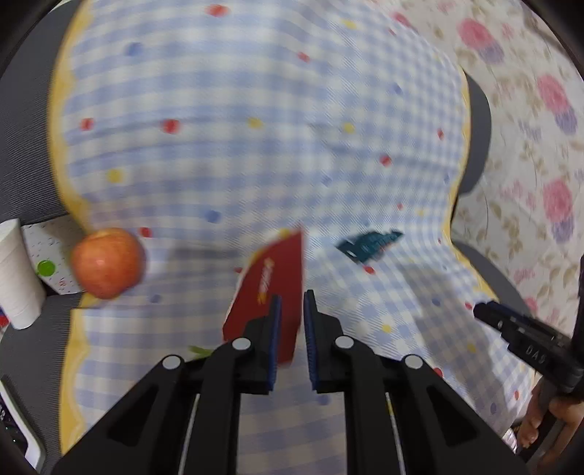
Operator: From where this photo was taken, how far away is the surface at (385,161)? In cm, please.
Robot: It's roughly 25.9 cm from the lens.
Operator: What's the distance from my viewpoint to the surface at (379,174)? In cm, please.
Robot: 26.9 cm from the camera.
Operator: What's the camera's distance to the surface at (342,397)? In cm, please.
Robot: That's 13.7 cm.
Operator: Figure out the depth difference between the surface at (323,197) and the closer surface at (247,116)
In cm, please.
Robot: My estimate is 9.9 cm.
